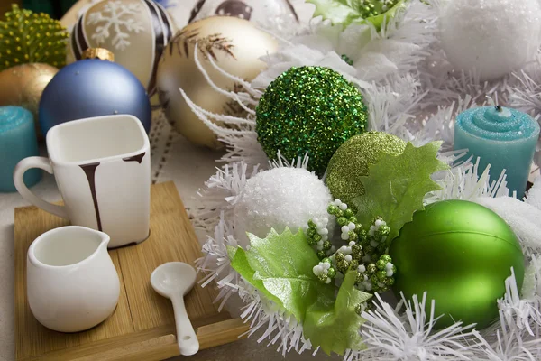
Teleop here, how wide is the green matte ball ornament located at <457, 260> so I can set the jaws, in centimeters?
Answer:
Close to 6.0 centimeters.
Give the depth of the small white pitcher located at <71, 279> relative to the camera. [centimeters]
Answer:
Maybe 42.6 centimeters.
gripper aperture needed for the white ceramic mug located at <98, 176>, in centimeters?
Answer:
8.1 centimeters, roughly.
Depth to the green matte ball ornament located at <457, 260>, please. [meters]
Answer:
About 0.394 meters from the camera.
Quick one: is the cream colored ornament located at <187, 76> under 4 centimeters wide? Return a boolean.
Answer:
False
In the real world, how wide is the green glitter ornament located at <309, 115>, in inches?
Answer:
2.4 inches or so.
